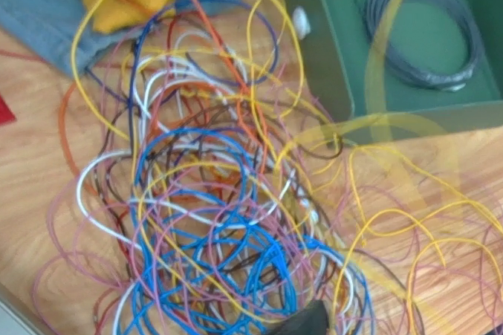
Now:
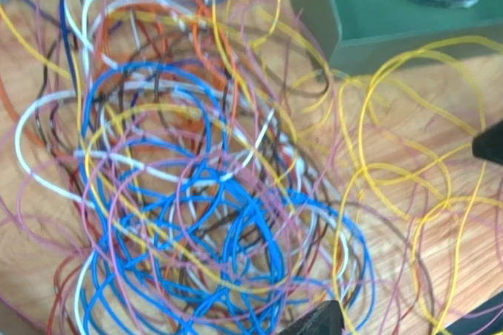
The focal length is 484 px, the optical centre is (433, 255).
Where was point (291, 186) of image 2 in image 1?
[306, 232]
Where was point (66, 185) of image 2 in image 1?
[113, 227]
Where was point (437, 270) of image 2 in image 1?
[429, 312]
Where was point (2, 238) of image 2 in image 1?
[53, 272]
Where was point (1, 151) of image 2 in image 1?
[61, 199]
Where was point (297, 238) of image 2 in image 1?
[309, 278]
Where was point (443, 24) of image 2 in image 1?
[435, 104]
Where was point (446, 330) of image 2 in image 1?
out of view
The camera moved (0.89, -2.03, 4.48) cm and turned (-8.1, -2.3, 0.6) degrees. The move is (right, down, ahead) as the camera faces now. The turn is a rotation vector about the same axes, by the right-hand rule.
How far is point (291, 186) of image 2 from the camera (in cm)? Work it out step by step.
In image 1: (306, 232)
Lens distortion: small
Corrected for the turn = (306, 232) rotated by (8.1, 2.3, -0.6) degrees = (324, 164)
Parallax in x = 324 - 291 = 33 px
Pixels from centre = 324 - 433 = -109 px
Depth = (focal length * move right - pixels from centre * move ahead) / parallax = (484 * 0.89 - (-109) * 4.48) / 33 = (430.76 - (-488.32)) / 33 = 919.08 / 33 = 27.9 cm
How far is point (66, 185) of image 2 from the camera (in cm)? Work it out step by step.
In image 1: (113, 227)
Lens distortion: too large to triangulate
Depth by eye: about 26.7 cm
